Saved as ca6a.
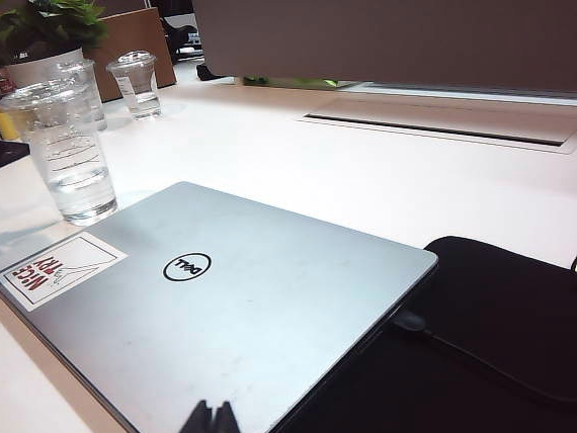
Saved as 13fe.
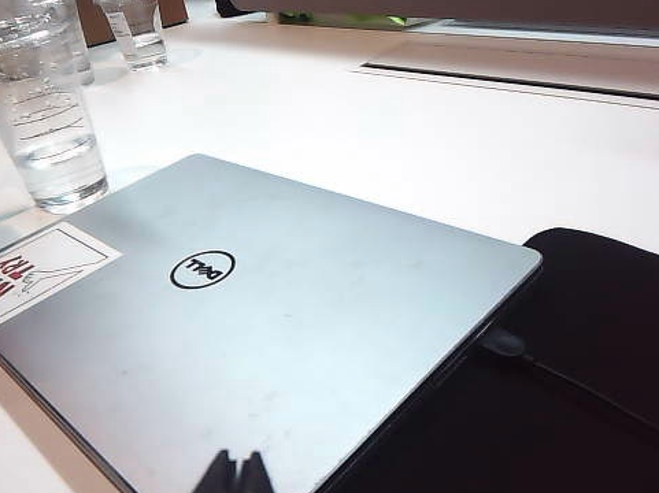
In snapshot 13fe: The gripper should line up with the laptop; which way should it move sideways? left
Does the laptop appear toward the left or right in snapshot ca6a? left
